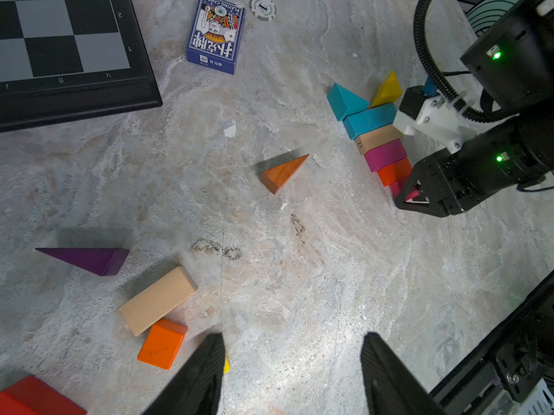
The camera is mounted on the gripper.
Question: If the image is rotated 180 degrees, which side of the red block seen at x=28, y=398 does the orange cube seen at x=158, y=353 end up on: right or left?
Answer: left

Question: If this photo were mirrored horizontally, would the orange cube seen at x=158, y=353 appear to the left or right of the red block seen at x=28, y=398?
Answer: left

